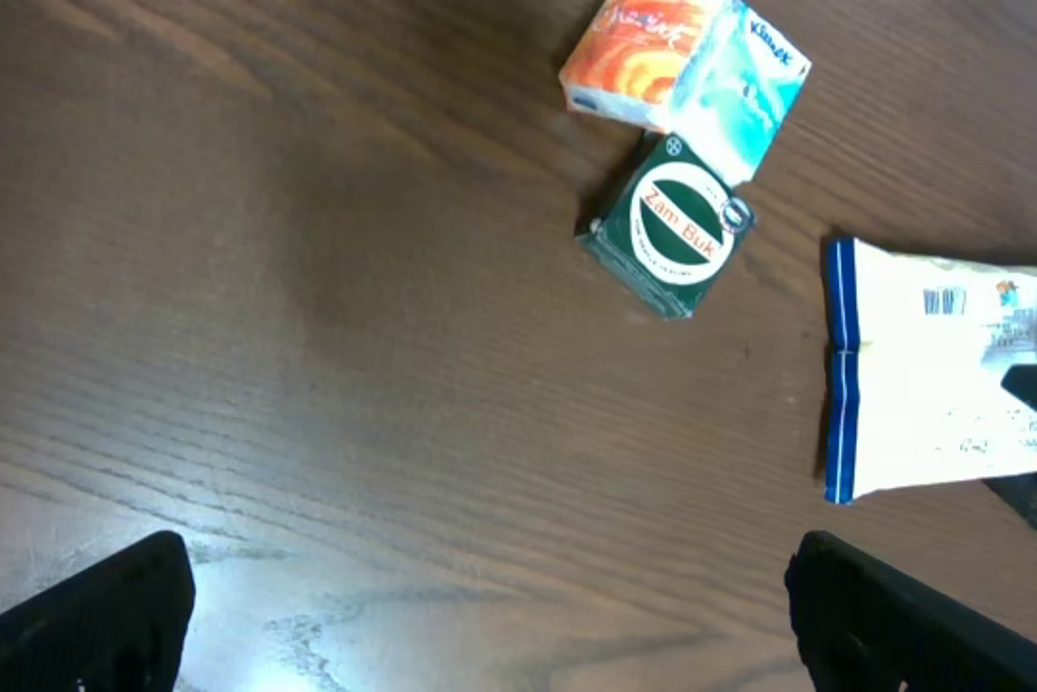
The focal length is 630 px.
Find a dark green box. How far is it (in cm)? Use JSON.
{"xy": [665, 239], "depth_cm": 28.5}
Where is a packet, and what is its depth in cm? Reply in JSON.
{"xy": [938, 320], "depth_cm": 34.4}
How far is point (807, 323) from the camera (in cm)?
33.5
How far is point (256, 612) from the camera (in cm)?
26.2
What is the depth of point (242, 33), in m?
0.258
